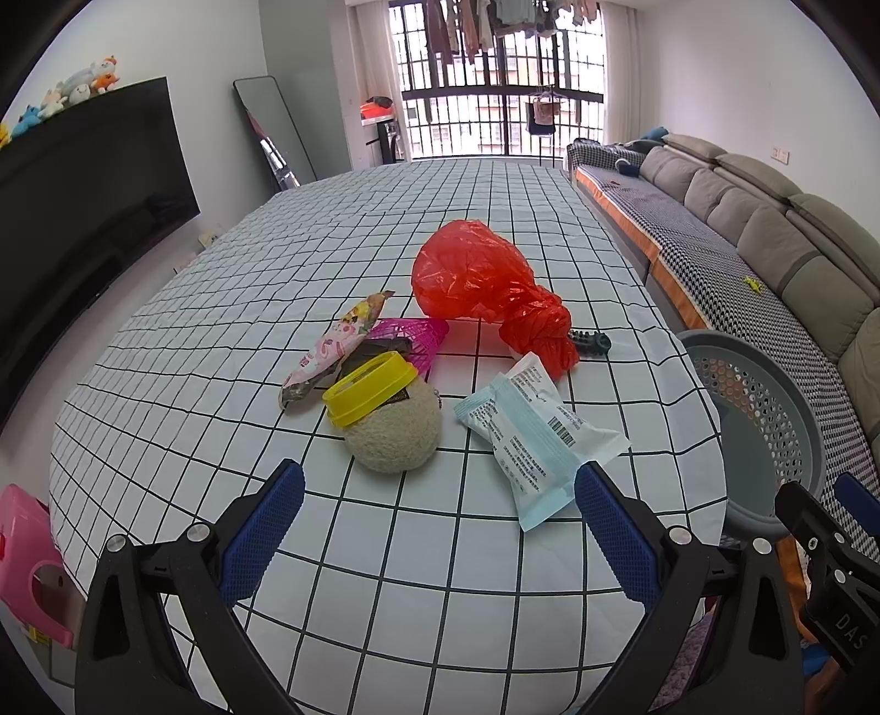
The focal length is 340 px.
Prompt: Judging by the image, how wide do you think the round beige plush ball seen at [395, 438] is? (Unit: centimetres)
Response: 4.4 centimetres

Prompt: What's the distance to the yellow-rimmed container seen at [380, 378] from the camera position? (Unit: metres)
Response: 0.212 metres

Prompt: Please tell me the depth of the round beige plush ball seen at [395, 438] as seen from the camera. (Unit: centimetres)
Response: 19.8 centimetres

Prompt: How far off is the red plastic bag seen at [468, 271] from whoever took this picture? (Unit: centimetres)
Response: 24.6 centimetres

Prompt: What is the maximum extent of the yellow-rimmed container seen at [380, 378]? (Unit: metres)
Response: 0.062 metres

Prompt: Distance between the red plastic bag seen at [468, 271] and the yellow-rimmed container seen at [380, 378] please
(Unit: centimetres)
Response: 10.4 centimetres

